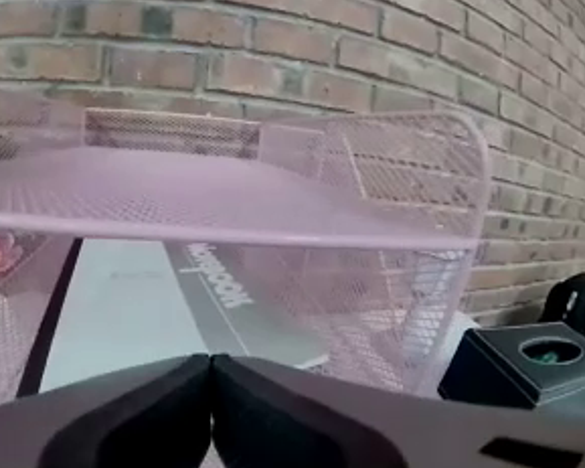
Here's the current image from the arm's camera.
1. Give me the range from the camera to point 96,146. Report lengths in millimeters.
297 millimetres
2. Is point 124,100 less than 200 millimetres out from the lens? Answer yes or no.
no
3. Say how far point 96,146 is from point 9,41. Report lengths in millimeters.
188 millimetres
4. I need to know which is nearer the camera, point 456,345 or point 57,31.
point 57,31
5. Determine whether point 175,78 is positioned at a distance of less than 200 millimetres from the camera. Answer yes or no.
no
